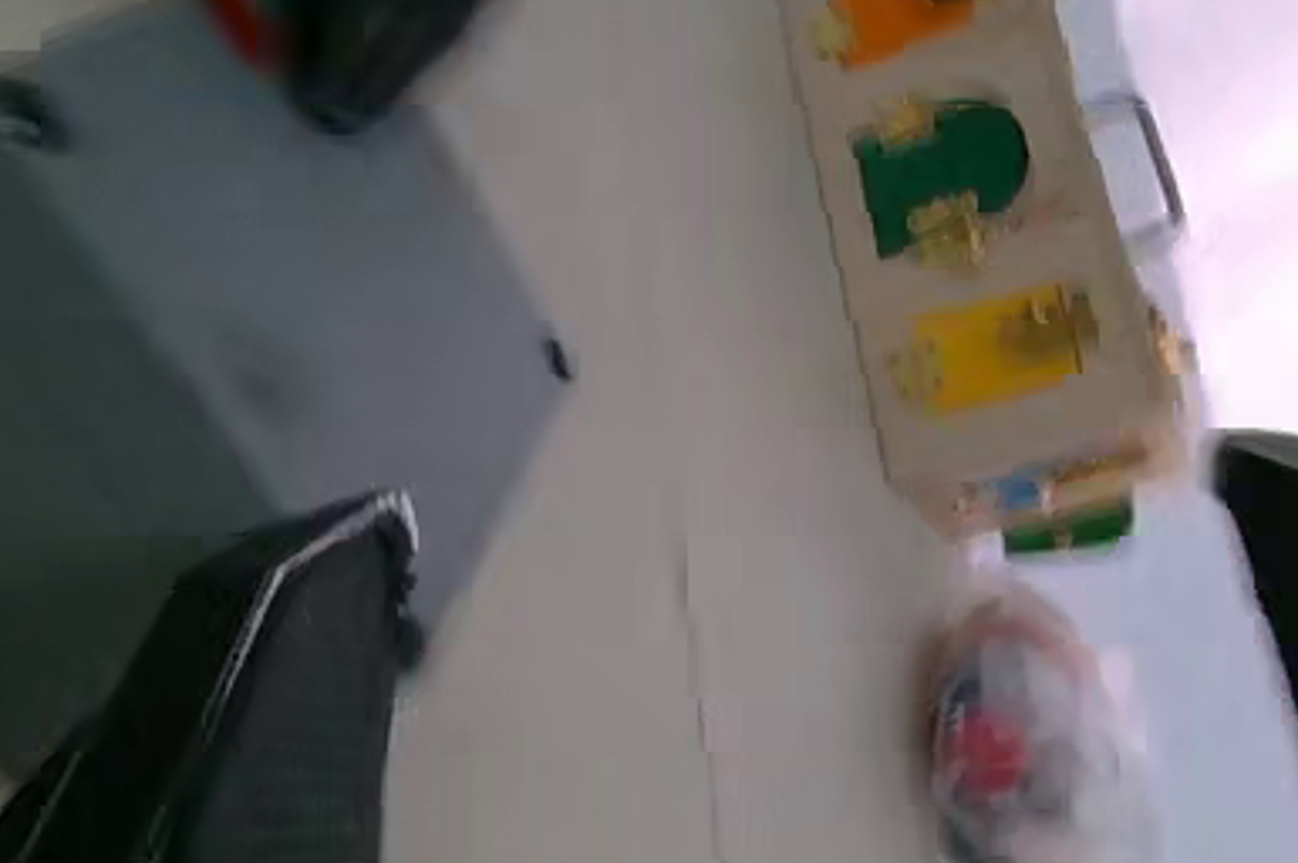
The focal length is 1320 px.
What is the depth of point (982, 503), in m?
0.57
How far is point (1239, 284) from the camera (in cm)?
83.4
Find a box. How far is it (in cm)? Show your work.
Pixel: (1013, 345)
Edges: (837, 255), (1104, 181)
Apparent span = sqrt((1104 - 837)^2 + (255 - 181)^2) = 277 px
Actual span: about 11.5 cm
Distance from the camera = focal length * actual span / apparent span = 1320 * 11.5 / 277 = 54.8 cm
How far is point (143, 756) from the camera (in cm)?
6.6
